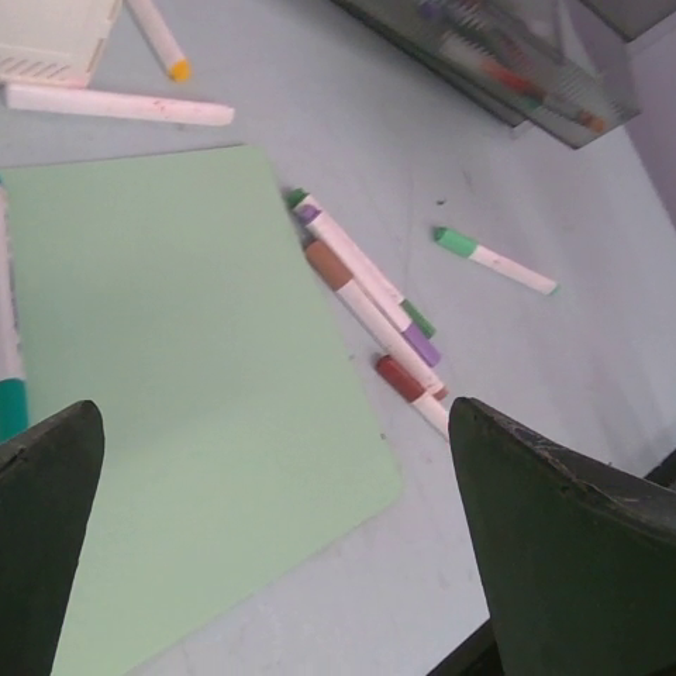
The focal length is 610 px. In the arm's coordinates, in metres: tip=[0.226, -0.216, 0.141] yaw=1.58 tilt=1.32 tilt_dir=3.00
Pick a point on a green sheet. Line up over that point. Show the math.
Green sheet: at (173, 313)
Spot straight below the gripper: (113, 486)
Gap right in the image ≈ 0.021 m
Gap up in the image ≈ 0.085 m
Image right, in the arm's axes = (cos(yaw), sin(yaw)) = (cos(1.58), sin(1.58)) = (-0.009, 1.000)
Image up, in the arm's axes = (-sin(yaw), cos(yaw)) = (-1.000, -0.009)
Move = gap right × image right + gap up × image up = 0.021 × (-0.009, 1.000) + 0.085 × (-1.000, -0.009) = (-0.085, 0.020) m
New position = tip + move = (0.226, -0.216) + (-0.085, 0.020) = (0.141, -0.196) m
Length of the move = √((-0.085)² + 0.020²) = 0.087 m
Lined up already (within 0.02 m)? 0.087 ≥ 0.02, so no
